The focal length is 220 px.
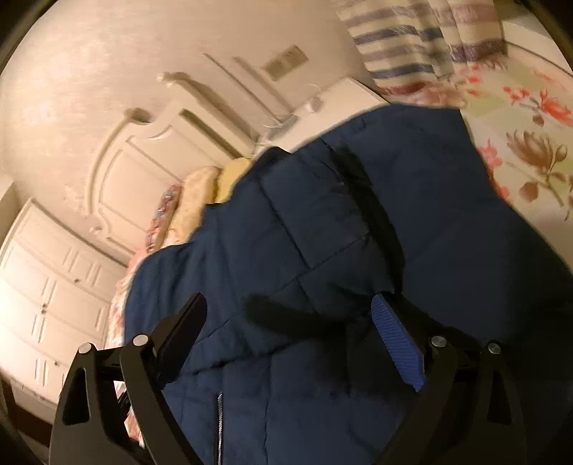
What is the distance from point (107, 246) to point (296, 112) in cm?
203.1

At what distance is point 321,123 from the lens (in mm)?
624

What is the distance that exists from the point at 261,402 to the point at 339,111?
0.709 m

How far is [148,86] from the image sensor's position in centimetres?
67.3

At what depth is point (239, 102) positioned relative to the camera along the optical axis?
0.807 meters

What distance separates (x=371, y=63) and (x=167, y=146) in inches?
37.27

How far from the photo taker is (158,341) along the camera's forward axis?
0.066 metres

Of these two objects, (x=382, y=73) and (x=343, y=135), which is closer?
(x=343, y=135)

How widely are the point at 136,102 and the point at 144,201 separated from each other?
641 millimetres

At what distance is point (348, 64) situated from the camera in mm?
670

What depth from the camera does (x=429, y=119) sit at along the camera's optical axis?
0.406 ft

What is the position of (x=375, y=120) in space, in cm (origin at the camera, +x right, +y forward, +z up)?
(8.0, 17.2, 10.9)

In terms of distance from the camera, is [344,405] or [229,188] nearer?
[344,405]

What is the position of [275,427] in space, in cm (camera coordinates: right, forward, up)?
(-0.8, 10.6, -12.5)

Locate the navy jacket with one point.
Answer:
(340, 233)

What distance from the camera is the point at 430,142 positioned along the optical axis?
11.5 cm

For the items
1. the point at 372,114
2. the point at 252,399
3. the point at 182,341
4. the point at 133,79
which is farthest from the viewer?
the point at 133,79

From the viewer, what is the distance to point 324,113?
64.0 cm
